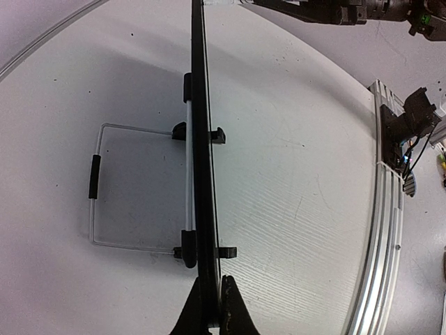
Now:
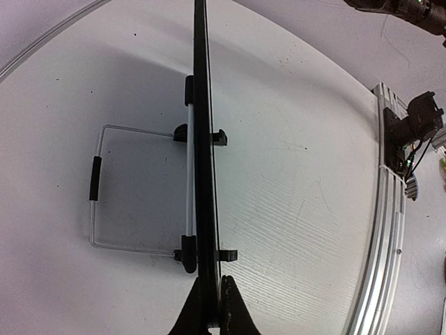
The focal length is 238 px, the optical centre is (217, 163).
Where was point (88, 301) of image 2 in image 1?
[89, 300]
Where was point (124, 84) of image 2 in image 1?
[122, 84]
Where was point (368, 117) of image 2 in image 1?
[365, 114]
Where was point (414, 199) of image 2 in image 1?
[412, 196]
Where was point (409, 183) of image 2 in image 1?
[407, 179]
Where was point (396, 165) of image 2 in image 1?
[394, 162]
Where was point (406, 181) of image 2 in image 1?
[404, 177]
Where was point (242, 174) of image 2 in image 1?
[241, 172]
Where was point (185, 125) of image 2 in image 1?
[184, 123]
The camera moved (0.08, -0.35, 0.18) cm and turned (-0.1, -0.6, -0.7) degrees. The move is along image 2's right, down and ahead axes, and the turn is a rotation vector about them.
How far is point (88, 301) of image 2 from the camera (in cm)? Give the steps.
Same point in image 1: (89, 300)
Lens distortion: too large to triangulate
Depth ≈ 21.1 cm
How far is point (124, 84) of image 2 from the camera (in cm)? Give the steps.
Same point in image 1: (122, 84)
Lens distortion: too large to triangulate
Depth ≈ 33.5 cm
